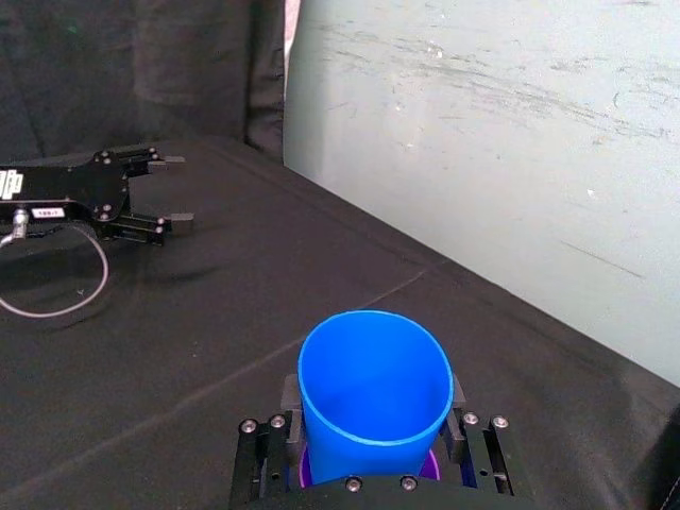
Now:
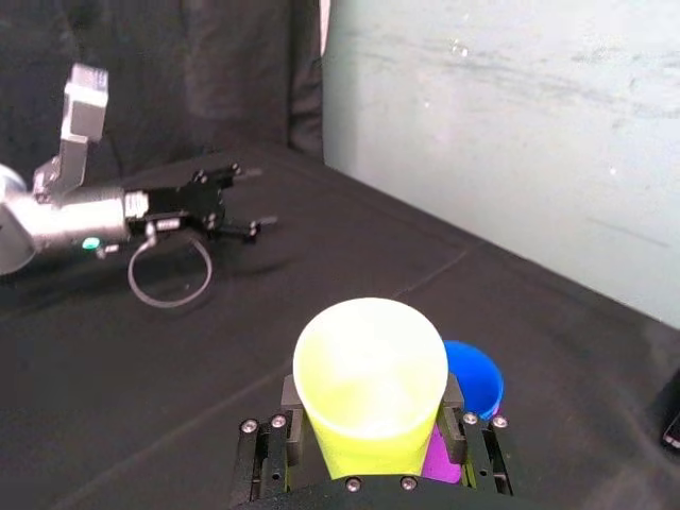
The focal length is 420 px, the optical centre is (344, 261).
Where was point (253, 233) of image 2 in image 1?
[160, 230]
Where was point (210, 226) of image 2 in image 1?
[103, 219]
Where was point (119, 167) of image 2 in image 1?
[39, 147]
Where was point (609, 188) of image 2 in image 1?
[584, 210]
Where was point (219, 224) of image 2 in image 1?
[115, 217]
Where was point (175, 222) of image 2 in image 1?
[58, 211]
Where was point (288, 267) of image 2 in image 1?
[213, 275]
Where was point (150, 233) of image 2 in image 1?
[19, 221]
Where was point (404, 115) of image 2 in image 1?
[373, 119]
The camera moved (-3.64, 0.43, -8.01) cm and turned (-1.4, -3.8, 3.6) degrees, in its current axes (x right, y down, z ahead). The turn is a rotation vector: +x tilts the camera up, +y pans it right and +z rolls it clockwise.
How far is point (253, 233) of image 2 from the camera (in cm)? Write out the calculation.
Same point in image 1: (160, 230)
Lens distortion: small
Without the rotation = (160, 230) rotated by (1.4, 3.8, -3.6) degrees = (190, 231)
Parallax in x = 190 - 253 = -63 px
Pixels from centre = 190 - 344 = -154 px
Depth = (focal length · move right - pixels from centre · move ahead) / parallax = (420 · (-3.64) - (-154) · (-8.01)) / (-63) = (-1528.8 - 1233.54) / (-63) = -2762.34 / (-63) = 43.8 cm
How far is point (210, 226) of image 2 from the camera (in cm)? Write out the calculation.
Same point in image 1: (103, 219)
Lens distortion: small
Without the rotation = (103, 219) rotated by (1.4, 3.8, -3.6) degrees = (136, 224)
Parallax in x = 136 - 210 = -74 px
Pixels from centre = 136 - 344 = -208 px
Depth = (focal length · move right - pixels from centre · move ahead) / parallax = (420 · (-3.64) - (-208) · (-8.01)) / (-74) = (-1528.8 - 1666.08) / (-74) = -3194.88 / (-74) = 43.2 cm
